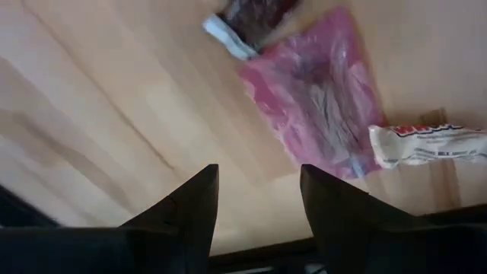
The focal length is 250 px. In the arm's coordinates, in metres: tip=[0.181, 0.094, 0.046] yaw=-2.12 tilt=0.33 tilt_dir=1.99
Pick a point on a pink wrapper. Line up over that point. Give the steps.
Pink wrapper: pixel (308, 82)
Where the gripper would land: (276, 115)
Error right in the picture: about 0.015 m
Error up in the picture: about 0.023 m
Picture right, in the arm's axes = (cos(yaw), sin(yaw)) = (cos(-2.12), sin(-2.12)) = (-0.522, -0.853)
Picture up, in the arm's axes = (-sin(yaw), cos(yaw)) = (0.853, -0.522)
Move = error right * picture right + error up * picture up = 0.015 * (-0.522, -0.853) + 0.023 * (0.853, -0.522) = (0.012, -0.025) m
Target = tip + move = (0.181, 0.094) + (0.012, -0.025) = (0.193, 0.069) m
Distance to move = sqrt(0.012^2 + (-0.025)^2) = 0.028 m
Already lined up (within 0.02 m)? 0.028 >= 0.02, so no
